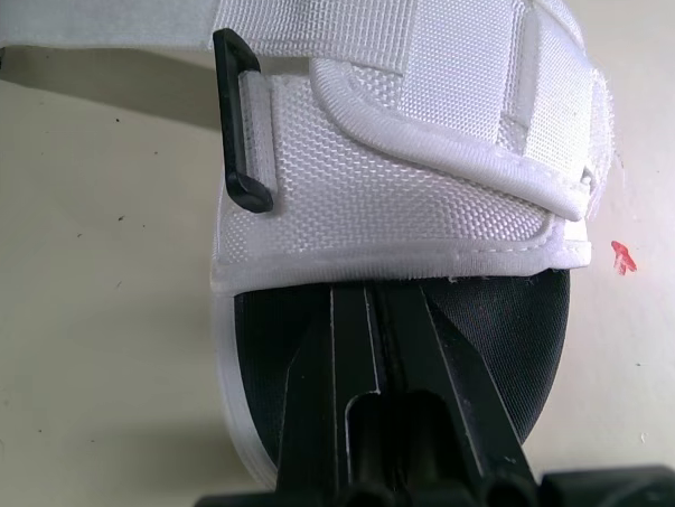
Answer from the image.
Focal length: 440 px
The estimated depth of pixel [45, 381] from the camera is 10.0 cm.
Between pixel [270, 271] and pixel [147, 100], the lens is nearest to pixel [270, 271].
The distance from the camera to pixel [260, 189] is 8.5 cm.
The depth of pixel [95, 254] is 11.0 cm.
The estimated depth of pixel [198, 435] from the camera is 10.4 cm.
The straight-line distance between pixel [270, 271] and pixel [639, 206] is 15.6 cm.
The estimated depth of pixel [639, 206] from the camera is 16.9 cm.
